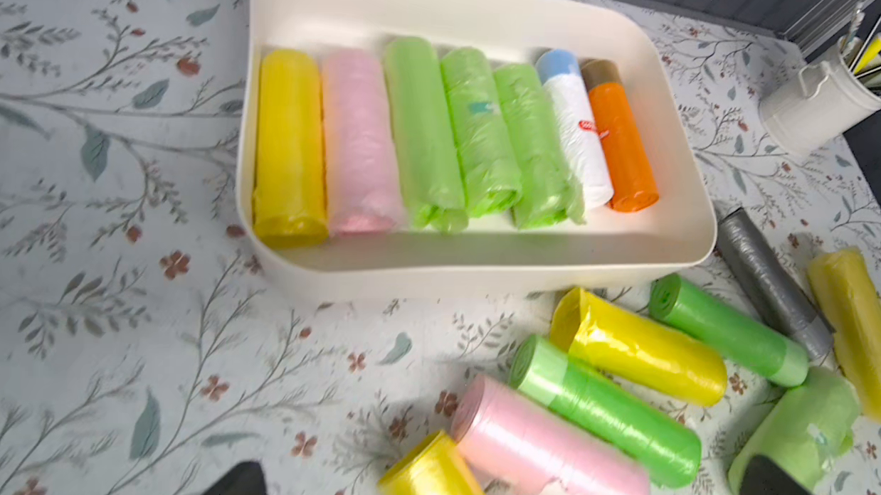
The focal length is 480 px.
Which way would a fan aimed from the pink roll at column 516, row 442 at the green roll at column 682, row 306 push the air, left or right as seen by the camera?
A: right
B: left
A
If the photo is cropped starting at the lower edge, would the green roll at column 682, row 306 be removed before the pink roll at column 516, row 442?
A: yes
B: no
B
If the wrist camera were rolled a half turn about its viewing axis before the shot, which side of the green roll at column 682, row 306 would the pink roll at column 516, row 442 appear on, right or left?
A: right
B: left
A
